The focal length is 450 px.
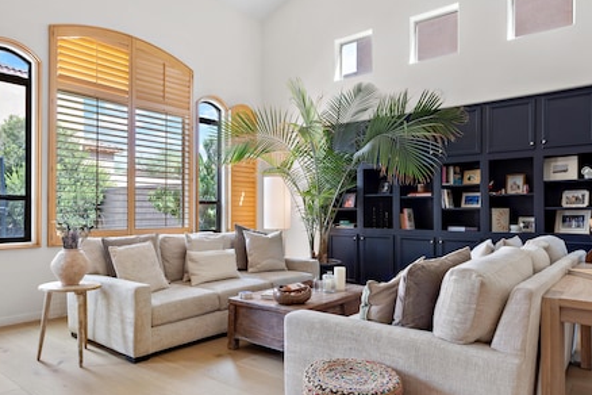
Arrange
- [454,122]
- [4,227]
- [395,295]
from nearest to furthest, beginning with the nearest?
1. [395,295]
2. [4,227]
3. [454,122]

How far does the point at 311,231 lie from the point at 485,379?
3751 millimetres

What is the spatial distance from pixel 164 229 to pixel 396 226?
2820mm

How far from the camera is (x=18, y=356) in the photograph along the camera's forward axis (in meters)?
3.10

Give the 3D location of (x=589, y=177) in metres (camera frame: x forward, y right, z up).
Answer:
(4.17, 2.59, 0.17)

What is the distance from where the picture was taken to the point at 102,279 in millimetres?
3300

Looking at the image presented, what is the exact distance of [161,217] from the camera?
5358 millimetres

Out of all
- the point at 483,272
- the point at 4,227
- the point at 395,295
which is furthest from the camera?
the point at 4,227

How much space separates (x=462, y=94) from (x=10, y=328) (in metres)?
5.13

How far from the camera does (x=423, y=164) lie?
16.3 feet

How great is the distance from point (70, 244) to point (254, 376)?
1.57 meters

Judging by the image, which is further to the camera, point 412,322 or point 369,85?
point 369,85

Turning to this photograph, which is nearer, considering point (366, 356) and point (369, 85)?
point (366, 356)

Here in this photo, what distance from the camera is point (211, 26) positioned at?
5986 mm

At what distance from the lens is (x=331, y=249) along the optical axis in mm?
6119

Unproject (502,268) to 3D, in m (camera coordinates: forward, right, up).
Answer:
(1.96, 0.87, -0.30)

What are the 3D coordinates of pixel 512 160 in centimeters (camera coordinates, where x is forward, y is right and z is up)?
(510, 235, 40)

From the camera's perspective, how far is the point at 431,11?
5.43 meters

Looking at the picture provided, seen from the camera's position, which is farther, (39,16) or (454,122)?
(454,122)

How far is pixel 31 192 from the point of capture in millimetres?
4189

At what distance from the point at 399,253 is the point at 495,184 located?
4.29 feet

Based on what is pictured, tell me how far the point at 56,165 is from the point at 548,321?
13.9 ft

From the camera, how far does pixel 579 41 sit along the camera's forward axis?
4550 mm
